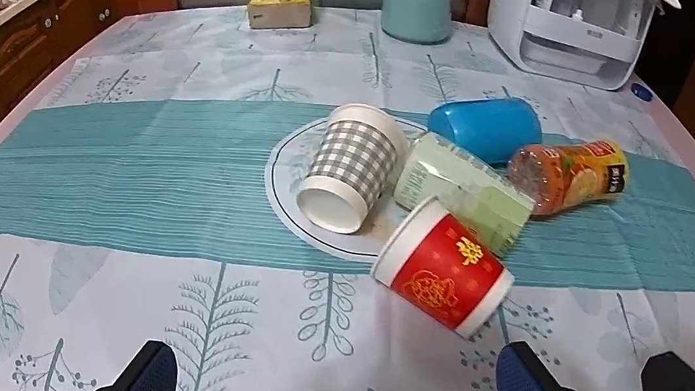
Which of the two, the red paper cup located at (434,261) or the teal canister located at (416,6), is longer in real life?
the teal canister

From the camera's view, to reach the tissue box located at (278,6), which way must the red paper cup travel horizontally?
left

right or left: where does the tissue box located at (278,6) have to go to get to the teal canister?
right

